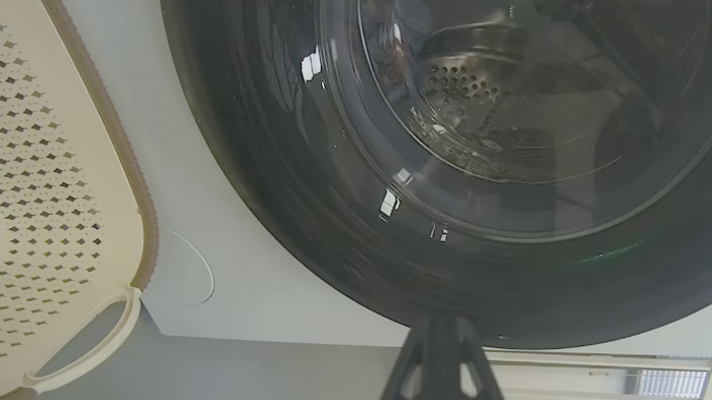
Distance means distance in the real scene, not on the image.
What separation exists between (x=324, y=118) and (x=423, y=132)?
0.269 ft

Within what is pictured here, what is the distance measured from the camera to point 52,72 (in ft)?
1.33

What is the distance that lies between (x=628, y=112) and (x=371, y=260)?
22.5 centimetres

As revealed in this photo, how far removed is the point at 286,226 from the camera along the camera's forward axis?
40.1 cm

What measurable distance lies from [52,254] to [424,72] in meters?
0.34

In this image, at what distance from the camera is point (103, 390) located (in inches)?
21.47

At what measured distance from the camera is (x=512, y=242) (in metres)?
0.38

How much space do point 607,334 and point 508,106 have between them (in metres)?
0.20

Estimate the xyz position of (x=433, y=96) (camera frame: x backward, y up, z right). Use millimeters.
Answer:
(-394, 81, 62)

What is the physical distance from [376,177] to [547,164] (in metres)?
0.14

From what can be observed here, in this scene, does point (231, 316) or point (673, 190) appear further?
point (231, 316)

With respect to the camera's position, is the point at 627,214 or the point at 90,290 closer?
the point at 627,214

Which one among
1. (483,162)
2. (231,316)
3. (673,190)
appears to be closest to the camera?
(673,190)

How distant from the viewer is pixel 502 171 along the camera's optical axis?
0.39m

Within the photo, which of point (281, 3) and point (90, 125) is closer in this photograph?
point (281, 3)

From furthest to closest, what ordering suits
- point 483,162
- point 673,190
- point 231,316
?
point 231,316
point 483,162
point 673,190

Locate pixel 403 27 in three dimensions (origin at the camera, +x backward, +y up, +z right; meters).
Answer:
(-0.377, 0.126, 0.037)

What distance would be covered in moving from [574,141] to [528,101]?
0.157 feet

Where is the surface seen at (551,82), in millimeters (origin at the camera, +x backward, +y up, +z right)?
(-357, 88, 145)

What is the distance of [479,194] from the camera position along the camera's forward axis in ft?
1.33

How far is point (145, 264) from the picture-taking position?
0.45 m

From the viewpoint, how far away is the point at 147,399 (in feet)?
1.97

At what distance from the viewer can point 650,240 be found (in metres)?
0.34
